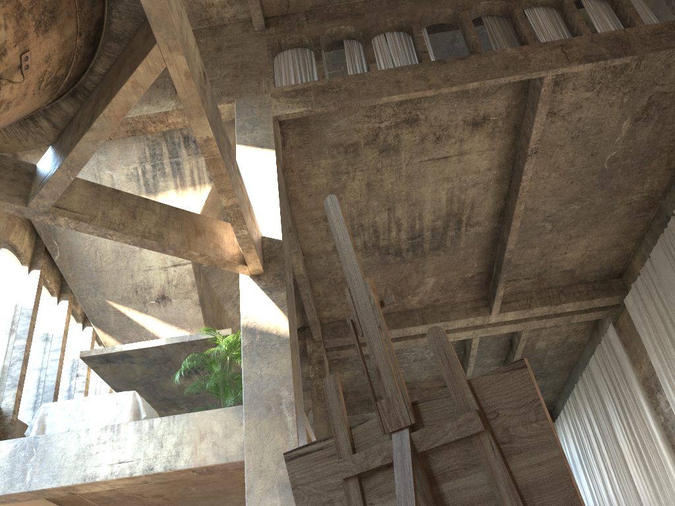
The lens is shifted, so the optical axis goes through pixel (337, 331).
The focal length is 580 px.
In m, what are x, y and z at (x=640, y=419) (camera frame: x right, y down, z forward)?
(7.96, 2.32, 15.23)

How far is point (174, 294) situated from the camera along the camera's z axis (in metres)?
10.2

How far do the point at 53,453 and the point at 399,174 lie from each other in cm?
785

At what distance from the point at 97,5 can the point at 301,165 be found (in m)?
6.06

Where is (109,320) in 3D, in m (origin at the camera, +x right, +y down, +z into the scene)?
(-4.07, -0.19, 10.31)

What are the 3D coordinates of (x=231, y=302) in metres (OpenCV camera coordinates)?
(-2.22, -0.60, 12.18)

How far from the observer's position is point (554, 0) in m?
10.2

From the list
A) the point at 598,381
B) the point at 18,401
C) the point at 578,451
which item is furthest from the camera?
the point at 578,451

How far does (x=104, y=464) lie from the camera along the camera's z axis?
22.8 ft

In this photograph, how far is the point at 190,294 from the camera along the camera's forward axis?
10227mm

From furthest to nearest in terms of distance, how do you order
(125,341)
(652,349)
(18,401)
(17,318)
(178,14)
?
1. (652,349)
2. (125,341)
3. (17,318)
4. (18,401)
5. (178,14)

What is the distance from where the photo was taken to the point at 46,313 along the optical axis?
4324cm

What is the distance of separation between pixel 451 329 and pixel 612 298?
168 inches

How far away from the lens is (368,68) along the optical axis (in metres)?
9.79

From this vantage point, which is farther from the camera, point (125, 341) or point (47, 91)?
point (125, 341)

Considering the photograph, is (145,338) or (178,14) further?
(145,338)

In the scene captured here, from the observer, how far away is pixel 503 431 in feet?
4.04

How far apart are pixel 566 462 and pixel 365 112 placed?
978 centimetres

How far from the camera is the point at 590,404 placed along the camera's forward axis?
1846 centimetres

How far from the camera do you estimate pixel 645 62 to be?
9.83 meters

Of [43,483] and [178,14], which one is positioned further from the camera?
[43,483]

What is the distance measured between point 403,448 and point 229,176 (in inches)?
213

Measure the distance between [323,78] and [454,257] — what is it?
19.1 ft
